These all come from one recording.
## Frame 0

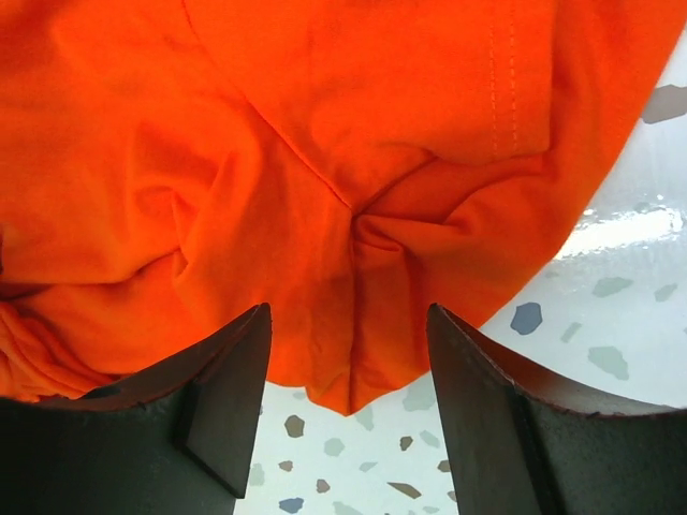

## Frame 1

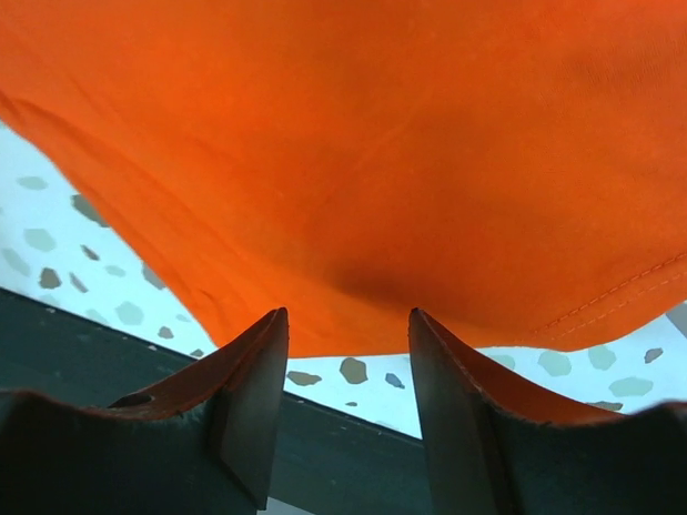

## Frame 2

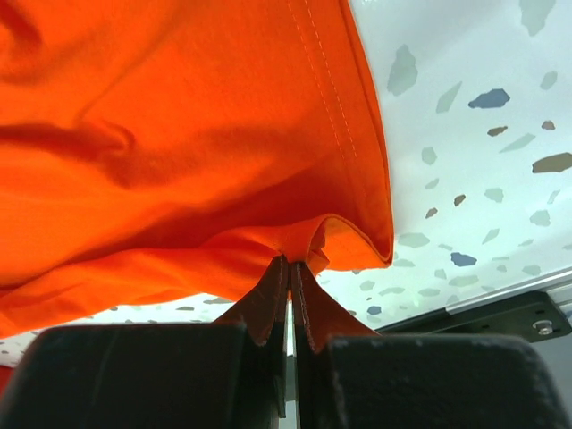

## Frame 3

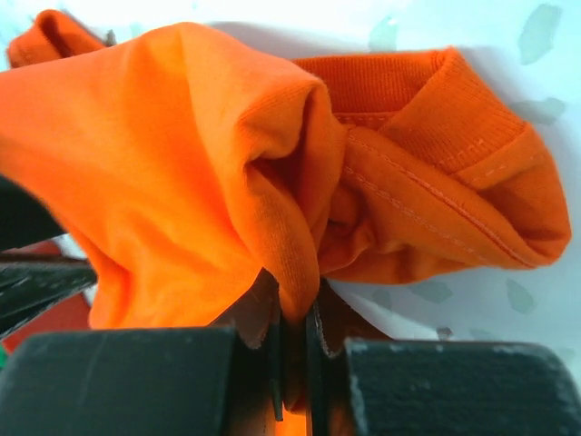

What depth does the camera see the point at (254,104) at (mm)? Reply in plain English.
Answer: It's about 86 mm away.
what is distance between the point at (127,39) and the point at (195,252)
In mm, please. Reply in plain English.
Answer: Roughly 93 mm.
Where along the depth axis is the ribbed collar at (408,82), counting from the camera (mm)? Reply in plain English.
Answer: The depth is 94 mm.
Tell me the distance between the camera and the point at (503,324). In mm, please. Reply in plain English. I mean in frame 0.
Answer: The point at (503,324) sits about 186 mm away.
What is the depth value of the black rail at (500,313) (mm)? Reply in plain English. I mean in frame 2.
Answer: The camera is 268 mm from the black rail at (500,313).
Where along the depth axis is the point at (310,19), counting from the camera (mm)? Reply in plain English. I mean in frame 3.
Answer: 102 mm from the camera.
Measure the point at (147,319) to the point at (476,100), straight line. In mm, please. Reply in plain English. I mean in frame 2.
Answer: It comes to 315 mm.
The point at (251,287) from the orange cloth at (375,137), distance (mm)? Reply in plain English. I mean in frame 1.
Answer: Looks like 89 mm.
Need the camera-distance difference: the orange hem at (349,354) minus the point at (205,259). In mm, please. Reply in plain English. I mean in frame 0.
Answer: It's 24 mm farther away.
